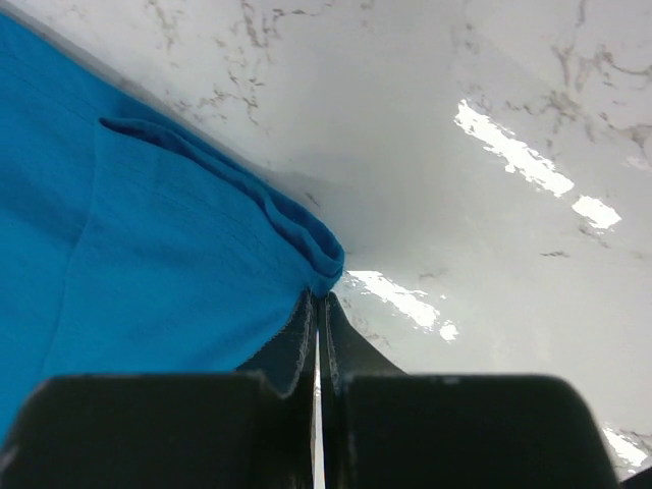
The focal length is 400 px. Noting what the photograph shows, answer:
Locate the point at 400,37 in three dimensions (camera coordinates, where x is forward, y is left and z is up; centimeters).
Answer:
(12.7, -2.5, 6.7)

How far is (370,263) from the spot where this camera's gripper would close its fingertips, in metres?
0.027

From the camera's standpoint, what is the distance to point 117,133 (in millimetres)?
152

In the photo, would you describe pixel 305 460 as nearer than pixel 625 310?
Yes

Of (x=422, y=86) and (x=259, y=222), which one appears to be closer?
(x=422, y=86)

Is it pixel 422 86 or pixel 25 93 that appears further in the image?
pixel 25 93

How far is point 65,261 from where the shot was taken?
7.28 inches

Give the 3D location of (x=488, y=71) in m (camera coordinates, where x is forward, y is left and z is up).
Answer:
(0.126, -0.053, 0.056)

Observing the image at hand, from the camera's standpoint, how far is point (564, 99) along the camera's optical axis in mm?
125

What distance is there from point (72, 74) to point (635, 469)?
0.288 meters

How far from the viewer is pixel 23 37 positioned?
148 mm

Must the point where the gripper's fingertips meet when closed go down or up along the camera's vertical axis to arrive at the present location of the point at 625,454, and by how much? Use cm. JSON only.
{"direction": "down", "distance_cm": 7.2}

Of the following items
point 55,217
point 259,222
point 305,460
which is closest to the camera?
point 305,460

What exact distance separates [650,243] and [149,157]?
18.6 centimetres

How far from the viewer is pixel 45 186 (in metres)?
0.173

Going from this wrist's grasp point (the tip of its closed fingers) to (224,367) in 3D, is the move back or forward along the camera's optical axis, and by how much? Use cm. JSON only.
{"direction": "forward", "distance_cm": 3.7}

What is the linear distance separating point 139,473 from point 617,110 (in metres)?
0.154

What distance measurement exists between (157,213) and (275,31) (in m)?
0.084

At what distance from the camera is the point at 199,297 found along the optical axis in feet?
0.560

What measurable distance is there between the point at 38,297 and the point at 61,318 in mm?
16

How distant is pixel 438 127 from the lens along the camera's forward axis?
13.6cm

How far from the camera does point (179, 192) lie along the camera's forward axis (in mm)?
158

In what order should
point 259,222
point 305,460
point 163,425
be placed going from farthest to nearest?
point 259,222, point 305,460, point 163,425

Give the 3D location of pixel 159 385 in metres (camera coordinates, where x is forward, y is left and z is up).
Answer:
(0.033, 0.014, -0.012)

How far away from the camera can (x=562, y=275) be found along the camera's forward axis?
148 mm

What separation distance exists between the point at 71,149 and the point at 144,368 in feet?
0.355

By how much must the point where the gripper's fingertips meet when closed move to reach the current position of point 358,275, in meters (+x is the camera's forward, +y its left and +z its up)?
(0.015, -0.016, 0.008)
